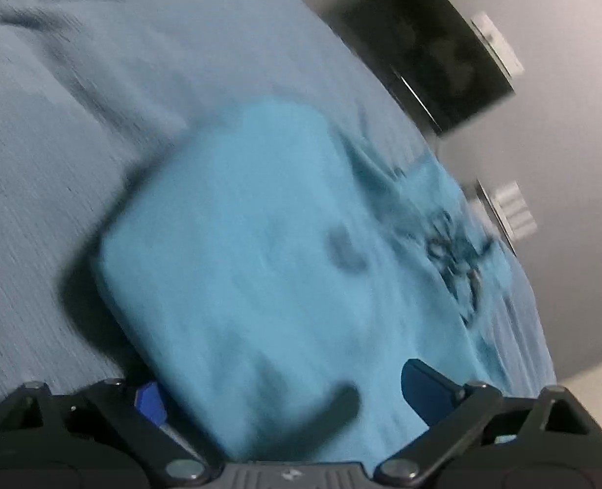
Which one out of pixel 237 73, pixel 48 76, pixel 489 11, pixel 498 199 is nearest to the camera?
pixel 48 76

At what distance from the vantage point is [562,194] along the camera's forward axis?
161.9cm

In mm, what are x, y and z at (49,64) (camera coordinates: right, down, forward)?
(-132, -99, 142)

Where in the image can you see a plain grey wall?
[600,144]

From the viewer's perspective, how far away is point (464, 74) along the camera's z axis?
1449 millimetres

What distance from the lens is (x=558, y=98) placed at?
1417 mm

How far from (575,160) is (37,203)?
7.097 ft

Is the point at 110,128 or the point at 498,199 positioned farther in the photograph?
the point at 498,199

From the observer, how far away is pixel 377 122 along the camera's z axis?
0.57 m

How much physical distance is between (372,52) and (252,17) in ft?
4.49

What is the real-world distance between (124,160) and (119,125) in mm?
23

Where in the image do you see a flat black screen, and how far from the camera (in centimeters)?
(428, 51), 145.5 centimeters

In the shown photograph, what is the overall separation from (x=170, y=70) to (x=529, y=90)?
1.89 m

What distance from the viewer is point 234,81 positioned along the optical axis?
287 millimetres

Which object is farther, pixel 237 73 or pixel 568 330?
pixel 568 330

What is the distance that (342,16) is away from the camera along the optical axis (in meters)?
1.50

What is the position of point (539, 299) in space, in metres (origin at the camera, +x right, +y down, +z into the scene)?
(1.506, 0.315, 1.915)

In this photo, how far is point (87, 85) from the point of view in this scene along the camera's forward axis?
157 millimetres

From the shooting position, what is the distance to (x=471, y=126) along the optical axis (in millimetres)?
1665
